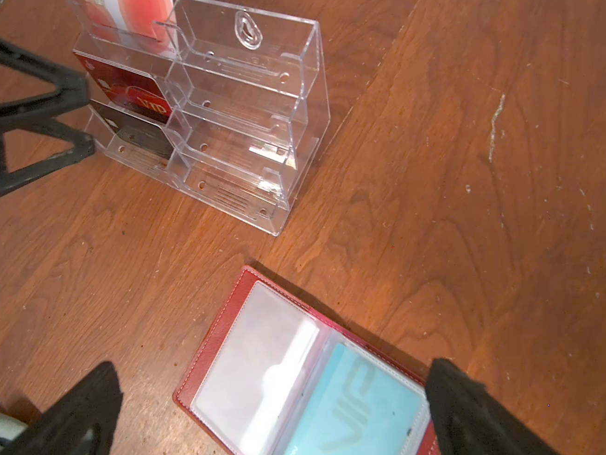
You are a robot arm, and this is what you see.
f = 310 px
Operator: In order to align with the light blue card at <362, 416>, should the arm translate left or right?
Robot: right
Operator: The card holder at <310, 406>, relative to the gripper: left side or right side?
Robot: right
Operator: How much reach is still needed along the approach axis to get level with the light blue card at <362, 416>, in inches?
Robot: 2.0 in
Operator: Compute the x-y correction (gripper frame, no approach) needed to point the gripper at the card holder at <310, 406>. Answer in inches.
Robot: right 1.0 in, then down 4.4 in
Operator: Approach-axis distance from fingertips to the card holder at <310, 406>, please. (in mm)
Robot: 60 mm
